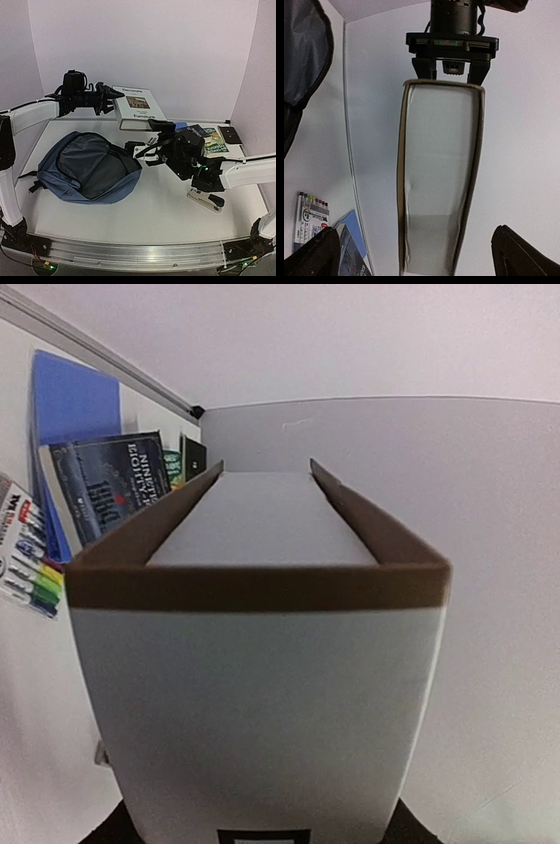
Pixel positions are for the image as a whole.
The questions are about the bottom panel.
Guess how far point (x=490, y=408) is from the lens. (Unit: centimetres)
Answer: 65.2cm
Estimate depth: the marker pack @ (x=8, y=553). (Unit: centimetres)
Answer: 30.1cm
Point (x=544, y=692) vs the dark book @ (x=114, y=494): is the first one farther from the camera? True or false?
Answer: true
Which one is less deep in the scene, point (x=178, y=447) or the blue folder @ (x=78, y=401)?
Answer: the blue folder @ (x=78, y=401)
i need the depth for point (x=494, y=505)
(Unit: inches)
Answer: 26.1in
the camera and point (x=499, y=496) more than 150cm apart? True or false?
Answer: false
